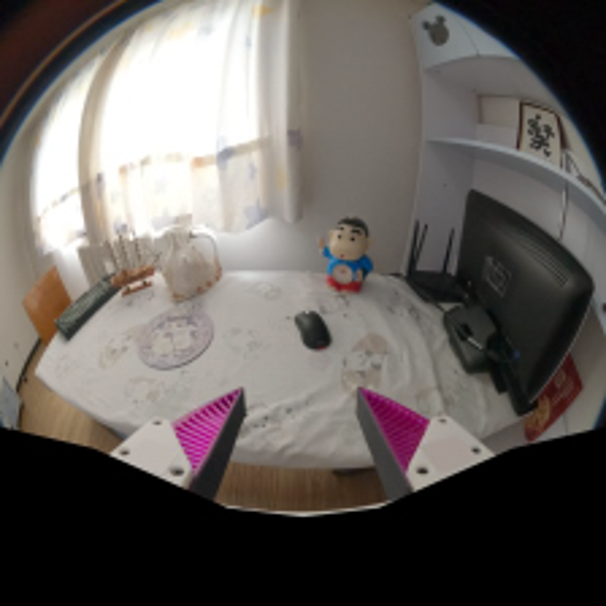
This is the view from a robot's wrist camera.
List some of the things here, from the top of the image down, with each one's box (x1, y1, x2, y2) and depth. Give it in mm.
- blue cartoon figurine: [319, 216, 373, 292]; 675 mm
- glass pitcher: [160, 225, 222, 300]; 620 mm
- round placemat: [138, 308, 214, 371]; 533 mm
- black computer mouse: [295, 311, 330, 349]; 558 mm

